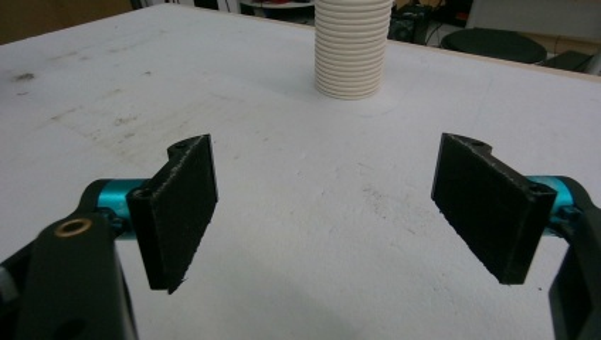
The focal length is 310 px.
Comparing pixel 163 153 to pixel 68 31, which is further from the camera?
pixel 68 31

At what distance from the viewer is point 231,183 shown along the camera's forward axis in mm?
227

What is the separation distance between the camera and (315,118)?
293 mm

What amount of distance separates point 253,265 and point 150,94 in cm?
25.9

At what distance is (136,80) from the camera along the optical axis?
372 millimetres

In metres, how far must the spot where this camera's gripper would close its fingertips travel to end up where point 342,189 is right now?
0.110

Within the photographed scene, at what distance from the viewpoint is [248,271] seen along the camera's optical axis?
173mm

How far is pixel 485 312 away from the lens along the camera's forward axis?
15.2cm

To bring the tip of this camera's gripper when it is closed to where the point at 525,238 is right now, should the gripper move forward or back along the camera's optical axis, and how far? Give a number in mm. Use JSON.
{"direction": "back", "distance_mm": 39}

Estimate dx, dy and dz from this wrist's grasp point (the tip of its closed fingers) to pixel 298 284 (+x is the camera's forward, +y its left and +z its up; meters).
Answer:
(0.054, 0.010, -0.056)

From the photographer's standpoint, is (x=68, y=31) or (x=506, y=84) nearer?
(x=506, y=84)

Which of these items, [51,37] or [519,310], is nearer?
[519,310]

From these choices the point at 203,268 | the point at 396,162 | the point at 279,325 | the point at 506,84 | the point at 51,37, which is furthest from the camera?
the point at 51,37

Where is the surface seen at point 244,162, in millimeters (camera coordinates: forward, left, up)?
(246, 44, 6)

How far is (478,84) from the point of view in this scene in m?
0.336

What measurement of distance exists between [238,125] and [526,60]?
39.86 inches

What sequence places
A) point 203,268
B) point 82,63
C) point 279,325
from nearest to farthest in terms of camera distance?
point 279,325, point 203,268, point 82,63

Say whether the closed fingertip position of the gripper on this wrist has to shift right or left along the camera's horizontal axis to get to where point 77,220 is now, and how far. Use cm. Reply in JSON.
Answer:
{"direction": "left", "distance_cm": 6.0}

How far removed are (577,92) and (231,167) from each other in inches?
13.97

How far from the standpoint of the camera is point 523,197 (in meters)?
0.073

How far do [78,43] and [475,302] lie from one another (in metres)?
0.613

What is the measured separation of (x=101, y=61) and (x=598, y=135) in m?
0.564

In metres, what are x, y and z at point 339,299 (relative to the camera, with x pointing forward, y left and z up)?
(0.159, -0.020, -0.068)

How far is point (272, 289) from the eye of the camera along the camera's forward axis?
6.49 inches

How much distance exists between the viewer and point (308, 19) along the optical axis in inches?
107.82

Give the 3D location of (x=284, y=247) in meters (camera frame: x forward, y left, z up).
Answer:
(0.184, 0.010, -0.047)

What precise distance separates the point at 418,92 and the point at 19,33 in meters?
1.937
